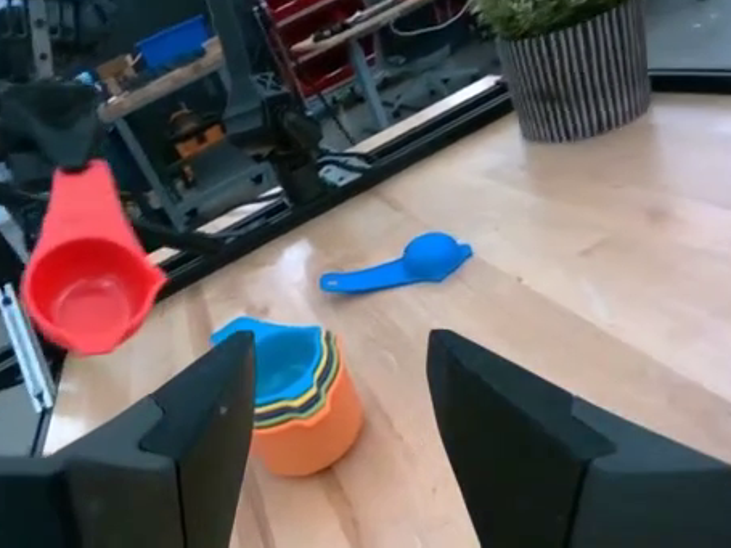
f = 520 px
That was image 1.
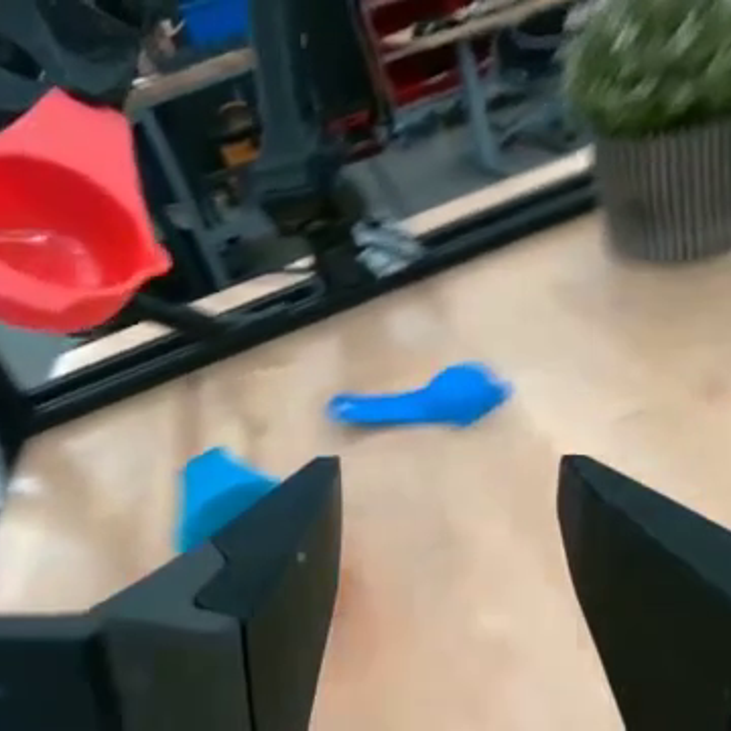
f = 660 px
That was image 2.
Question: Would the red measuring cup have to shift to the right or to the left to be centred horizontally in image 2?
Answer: right

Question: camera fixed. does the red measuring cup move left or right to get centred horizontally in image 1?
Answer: right

